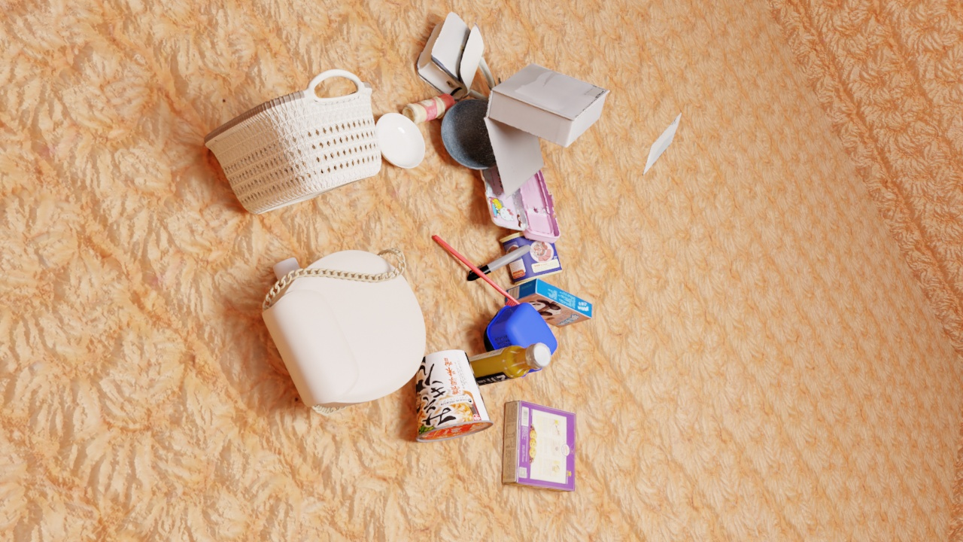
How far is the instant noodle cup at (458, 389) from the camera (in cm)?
110.2
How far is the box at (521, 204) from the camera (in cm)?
133.9
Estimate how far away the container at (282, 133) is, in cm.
97.1
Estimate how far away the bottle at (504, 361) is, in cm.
113.9
